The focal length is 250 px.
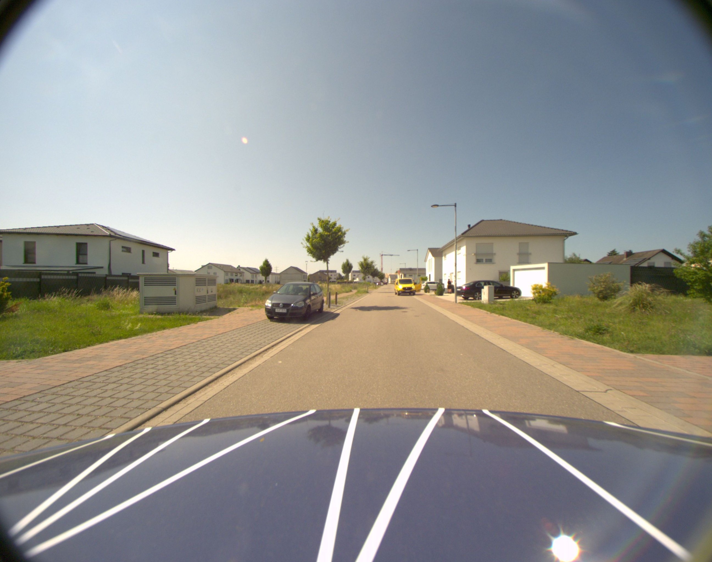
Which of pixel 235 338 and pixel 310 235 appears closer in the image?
pixel 235 338

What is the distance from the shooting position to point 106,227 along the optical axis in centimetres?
2983

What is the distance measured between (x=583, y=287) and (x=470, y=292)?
7.89 m

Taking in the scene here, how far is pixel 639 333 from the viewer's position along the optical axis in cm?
694

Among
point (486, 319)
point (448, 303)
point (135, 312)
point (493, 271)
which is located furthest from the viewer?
point (493, 271)

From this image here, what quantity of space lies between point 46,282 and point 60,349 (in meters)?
17.6

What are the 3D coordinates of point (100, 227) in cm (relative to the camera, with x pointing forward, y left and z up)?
(2814, 2895, 637)

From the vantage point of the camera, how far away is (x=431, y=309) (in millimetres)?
13645

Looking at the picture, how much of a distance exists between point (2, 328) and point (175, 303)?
4.29m

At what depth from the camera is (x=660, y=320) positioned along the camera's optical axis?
8.98m

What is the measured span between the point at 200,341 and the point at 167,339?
976mm

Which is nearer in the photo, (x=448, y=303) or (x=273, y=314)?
(x=273, y=314)

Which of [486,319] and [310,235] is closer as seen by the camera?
[486,319]

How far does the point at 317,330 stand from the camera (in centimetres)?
869

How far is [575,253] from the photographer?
2362 inches

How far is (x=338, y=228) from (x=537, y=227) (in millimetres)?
22216

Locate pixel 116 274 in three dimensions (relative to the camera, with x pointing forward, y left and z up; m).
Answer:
(26.80, 25.86, 1.01)

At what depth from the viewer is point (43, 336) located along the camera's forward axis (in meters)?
6.70

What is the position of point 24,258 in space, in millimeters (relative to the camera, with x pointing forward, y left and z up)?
(24629, 32755, 2448)

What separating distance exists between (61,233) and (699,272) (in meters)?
49.2

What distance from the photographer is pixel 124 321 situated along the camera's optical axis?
29.4ft

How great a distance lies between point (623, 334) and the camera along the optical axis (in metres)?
6.91

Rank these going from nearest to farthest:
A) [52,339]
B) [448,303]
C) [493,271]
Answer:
[52,339], [448,303], [493,271]
